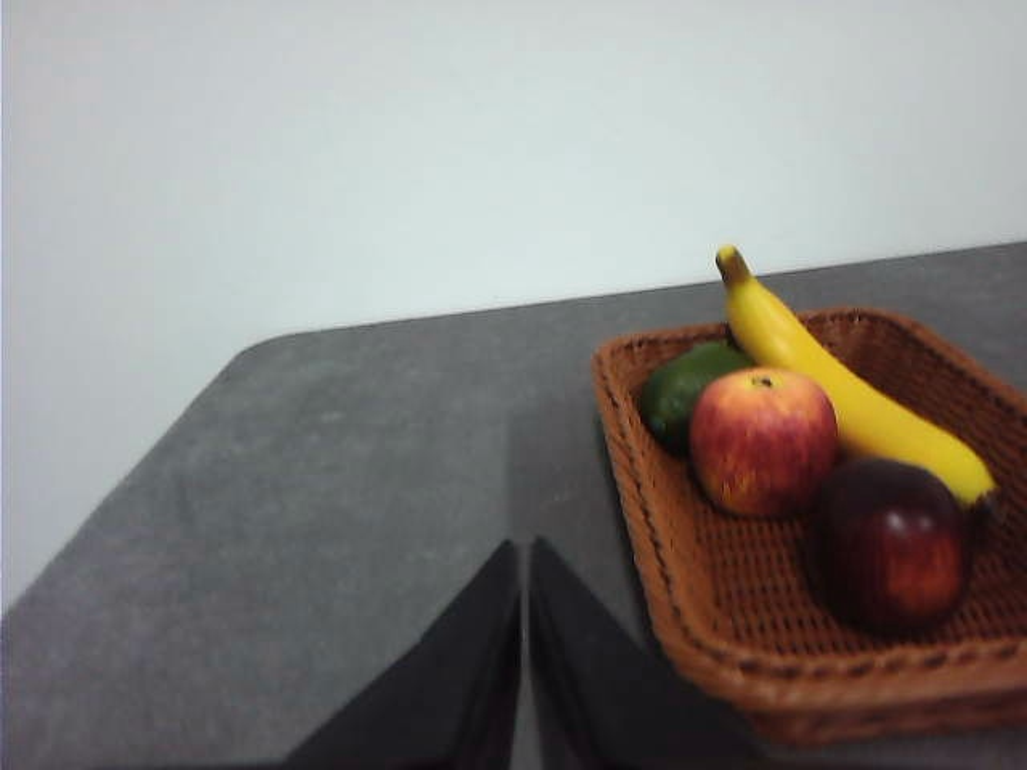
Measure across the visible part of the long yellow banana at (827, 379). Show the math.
Physical size ~ 17.4 cm
Endpoints: (727, 294), (971, 502)
Apparent size = sqrt((971 - 727)**2 + (502 - 294)**2) = 321 px
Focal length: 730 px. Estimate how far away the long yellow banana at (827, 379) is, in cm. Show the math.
Depth = focal length * physical size / apparent size = 730 * 17.4 / 321 = 39.6 cm
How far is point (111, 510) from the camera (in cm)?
47.1
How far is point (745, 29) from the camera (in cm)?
64.9
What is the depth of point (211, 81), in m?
0.644
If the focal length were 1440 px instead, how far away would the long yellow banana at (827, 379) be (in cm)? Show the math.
Depth = focal length * physical size / apparent size = 1440 * 17.4 / 321 = 78.1 cm
